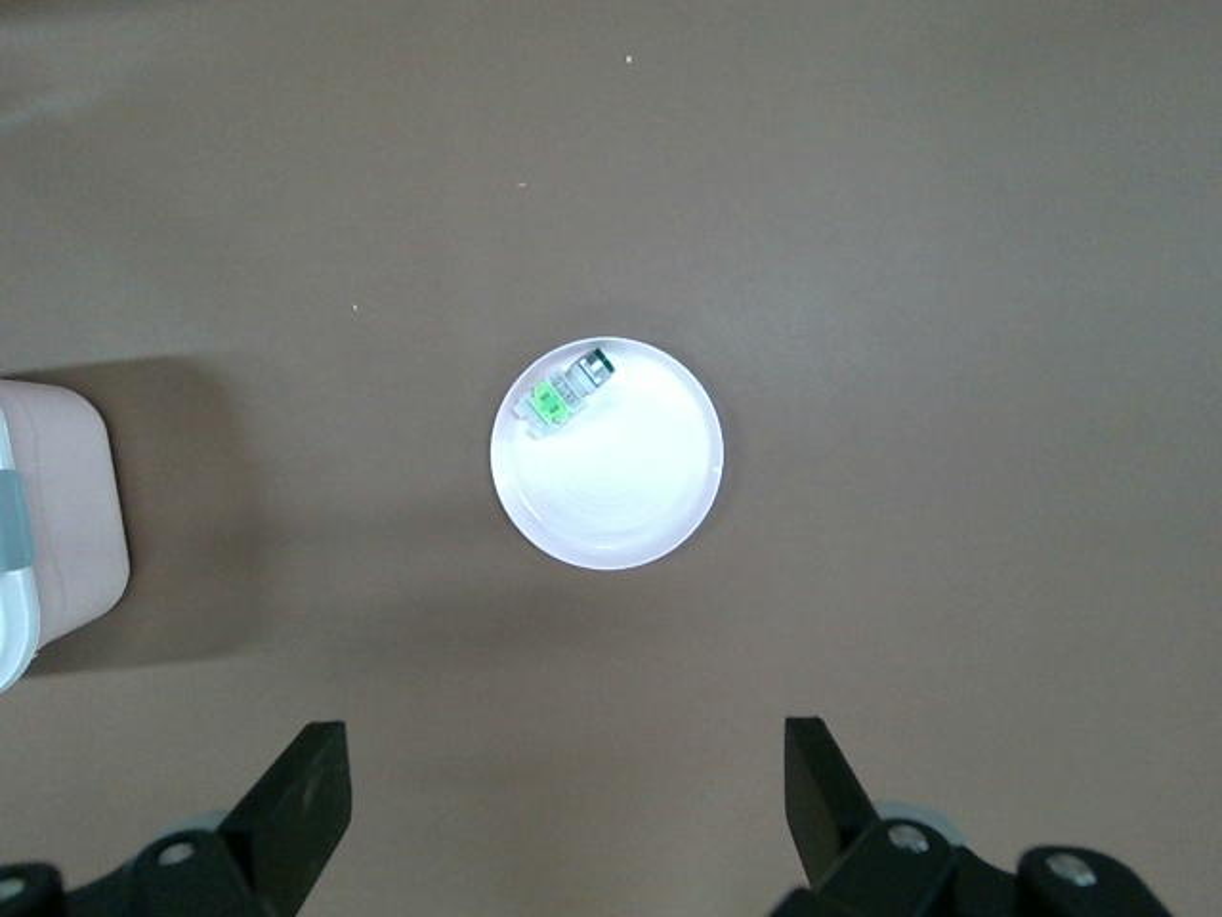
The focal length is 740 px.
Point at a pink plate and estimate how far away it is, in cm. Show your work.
Pixel: (632, 499)
Edge pixels: (524, 536), (689, 371)
Apparent size = sqrt((689 - 524)^2 + (536 - 371)^2) = 233 px
Physical size ≈ 18.6 cm
Distance = focal length * physical size / apparent size = 740 * 18.6 / 233 = 59.1 cm
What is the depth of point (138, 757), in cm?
64.1
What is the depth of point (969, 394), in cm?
58.9
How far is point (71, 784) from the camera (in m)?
0.65
